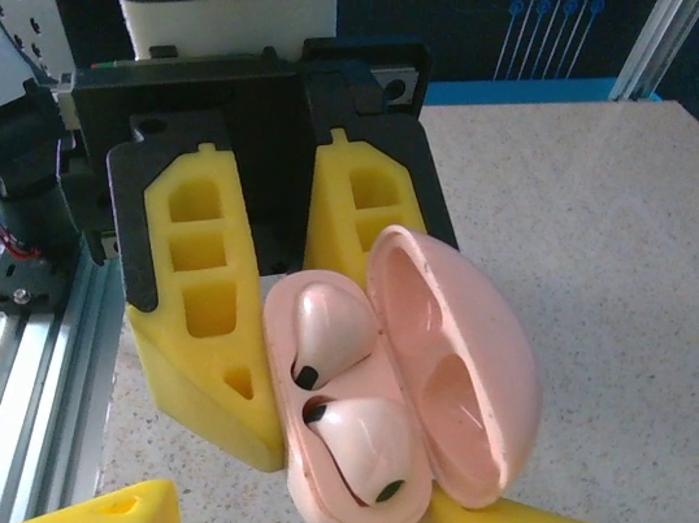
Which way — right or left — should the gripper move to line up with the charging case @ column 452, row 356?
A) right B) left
A)
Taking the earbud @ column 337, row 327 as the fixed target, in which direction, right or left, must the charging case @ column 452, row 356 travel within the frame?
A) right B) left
B)
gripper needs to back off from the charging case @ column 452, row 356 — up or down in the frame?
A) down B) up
A)
